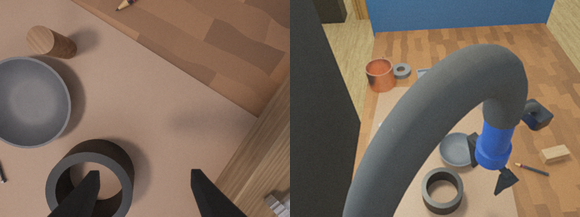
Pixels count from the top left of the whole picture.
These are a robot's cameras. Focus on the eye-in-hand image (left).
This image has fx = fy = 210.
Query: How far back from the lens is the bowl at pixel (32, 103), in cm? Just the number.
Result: 26.9
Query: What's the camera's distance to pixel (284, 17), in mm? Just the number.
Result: 260
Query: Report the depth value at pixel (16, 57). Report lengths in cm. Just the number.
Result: 23.9
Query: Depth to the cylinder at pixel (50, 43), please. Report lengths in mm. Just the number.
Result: 196
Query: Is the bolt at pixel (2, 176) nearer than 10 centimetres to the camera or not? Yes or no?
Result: no
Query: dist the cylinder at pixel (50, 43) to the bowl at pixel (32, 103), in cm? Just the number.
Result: 10.6
